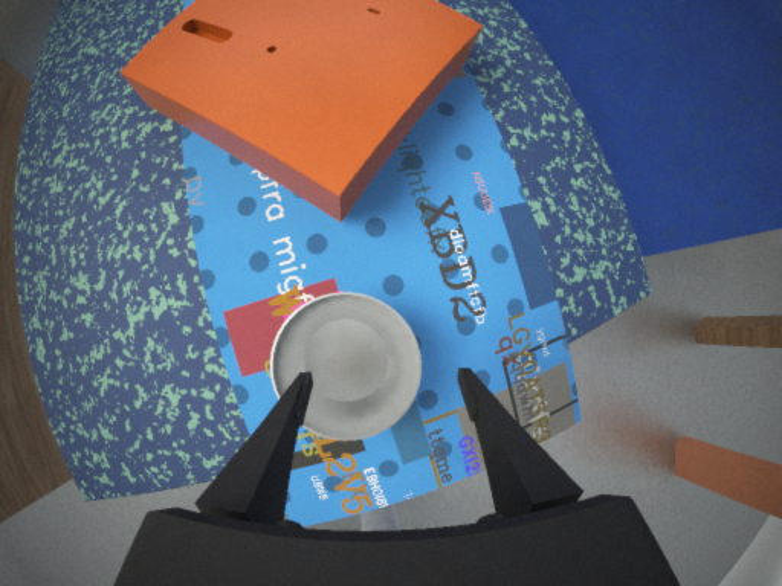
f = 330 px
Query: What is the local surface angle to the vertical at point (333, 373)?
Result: ~90 degrees
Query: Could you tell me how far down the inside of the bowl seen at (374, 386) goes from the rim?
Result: ~3.0 cm
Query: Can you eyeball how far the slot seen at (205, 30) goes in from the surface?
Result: ~1.5 cm
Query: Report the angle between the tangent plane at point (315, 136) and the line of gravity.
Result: ~90 degrees
